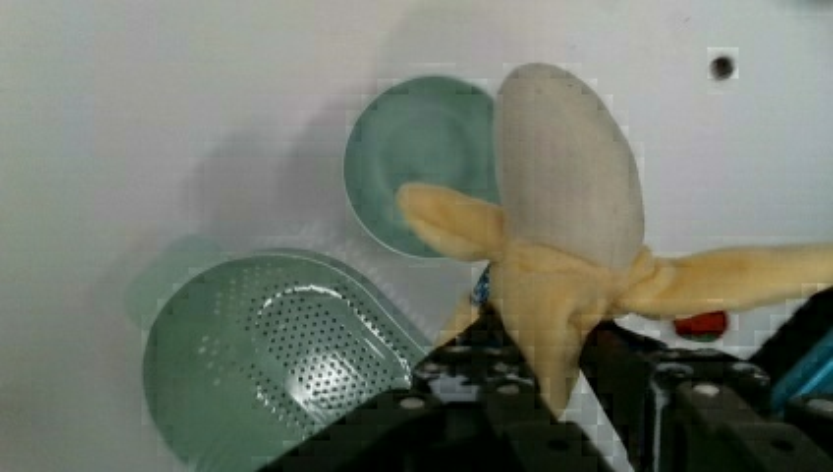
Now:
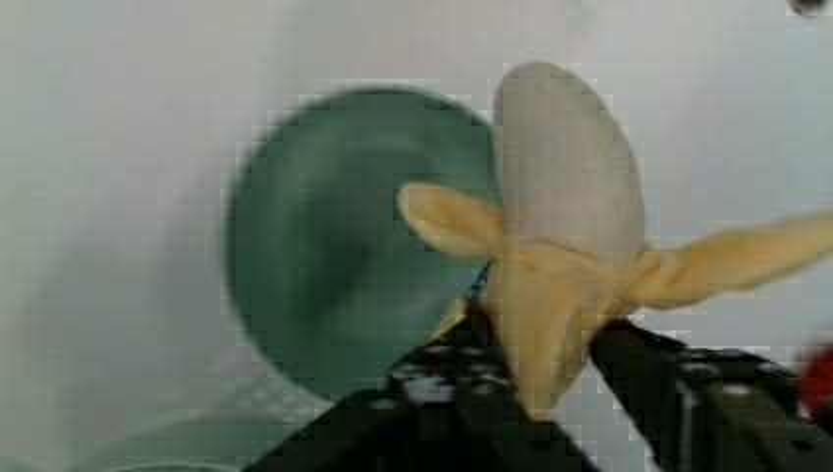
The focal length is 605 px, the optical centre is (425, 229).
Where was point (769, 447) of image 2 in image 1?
on the gripper
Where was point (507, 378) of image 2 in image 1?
on the gripper
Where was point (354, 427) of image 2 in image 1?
on the gripper
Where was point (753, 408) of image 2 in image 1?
on the gripper
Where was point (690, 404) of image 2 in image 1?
on the gripper
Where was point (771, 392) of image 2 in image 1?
on the gripper
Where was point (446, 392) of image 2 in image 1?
on the gripper
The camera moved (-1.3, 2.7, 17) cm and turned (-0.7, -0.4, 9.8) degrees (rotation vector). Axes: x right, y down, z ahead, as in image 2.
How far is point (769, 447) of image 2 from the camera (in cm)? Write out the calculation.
In image 1: it moves with the camera, so can't triangulate
Depth by eye ≈ 8.7 cm
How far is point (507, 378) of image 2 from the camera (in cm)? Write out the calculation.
In image 1: it moves with the camera, so can't triangulate
Depth by eye ≈ 12.2 cm
